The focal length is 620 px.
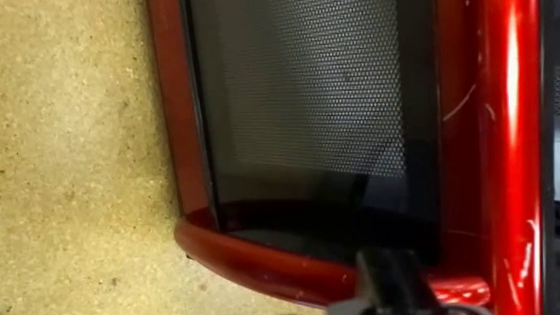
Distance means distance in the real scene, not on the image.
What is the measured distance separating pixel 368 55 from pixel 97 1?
8.57 inches

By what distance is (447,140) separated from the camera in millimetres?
249

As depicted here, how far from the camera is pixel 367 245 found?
30.3cm

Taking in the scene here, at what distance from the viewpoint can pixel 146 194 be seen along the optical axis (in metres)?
0.454

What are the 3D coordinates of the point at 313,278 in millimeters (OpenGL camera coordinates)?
(16, -56, -285)

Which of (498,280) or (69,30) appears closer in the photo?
(498,280)

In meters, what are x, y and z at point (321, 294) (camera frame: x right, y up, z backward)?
(0.019, -0.063, -0.280)

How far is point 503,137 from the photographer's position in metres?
0.229

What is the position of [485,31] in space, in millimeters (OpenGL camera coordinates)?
(73, 45, -227)

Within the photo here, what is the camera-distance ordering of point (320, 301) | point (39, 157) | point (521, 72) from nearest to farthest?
point (521, 72)
point (320, 301)
point (39, 157)

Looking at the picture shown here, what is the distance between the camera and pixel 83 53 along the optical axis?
421mm

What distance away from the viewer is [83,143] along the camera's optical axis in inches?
16.66

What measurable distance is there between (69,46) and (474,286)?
0.304 metres

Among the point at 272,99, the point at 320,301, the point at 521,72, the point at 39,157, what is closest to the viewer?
the point at 521,72

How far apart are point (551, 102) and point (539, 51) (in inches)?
0.80

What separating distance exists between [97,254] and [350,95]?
0.228 meters

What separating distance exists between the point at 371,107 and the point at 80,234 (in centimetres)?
23.4

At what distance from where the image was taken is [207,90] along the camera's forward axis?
405mm

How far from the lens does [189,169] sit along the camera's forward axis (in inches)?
17.01

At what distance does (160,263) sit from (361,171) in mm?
221

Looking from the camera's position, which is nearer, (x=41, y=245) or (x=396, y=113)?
(x=396, y=113)

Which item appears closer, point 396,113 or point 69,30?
point 396,113

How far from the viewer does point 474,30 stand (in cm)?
23.1
